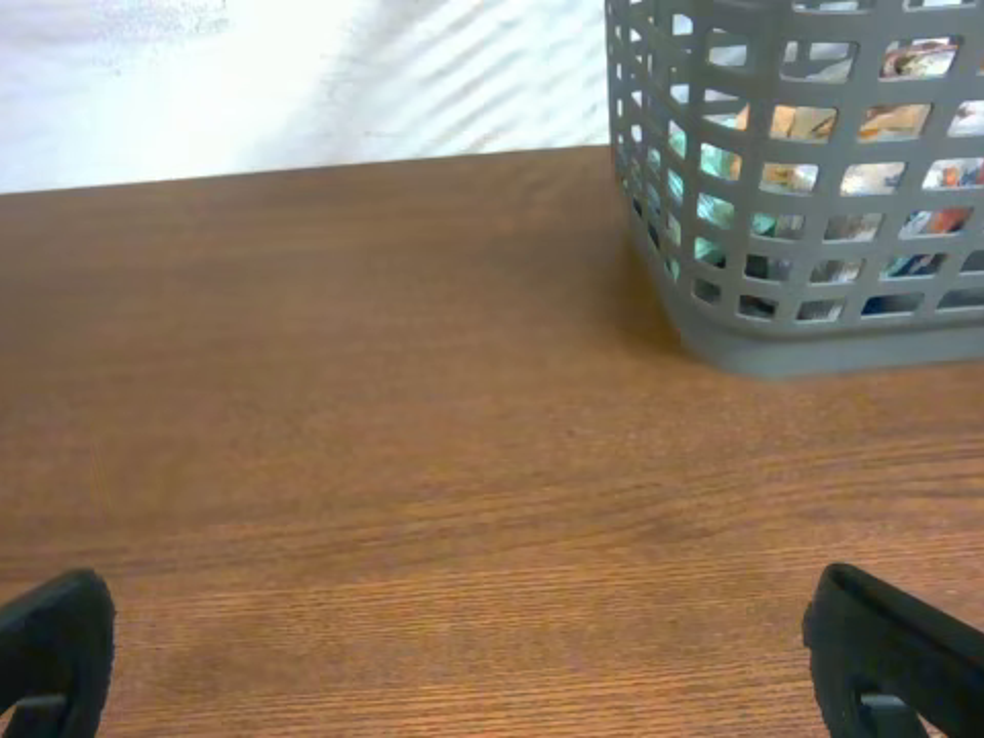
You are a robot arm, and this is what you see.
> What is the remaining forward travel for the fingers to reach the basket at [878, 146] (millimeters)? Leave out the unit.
188
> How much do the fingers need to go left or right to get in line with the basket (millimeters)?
147 to the right
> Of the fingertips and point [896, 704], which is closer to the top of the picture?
the fingertips
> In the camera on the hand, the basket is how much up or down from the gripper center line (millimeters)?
39 up
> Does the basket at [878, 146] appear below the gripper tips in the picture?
no
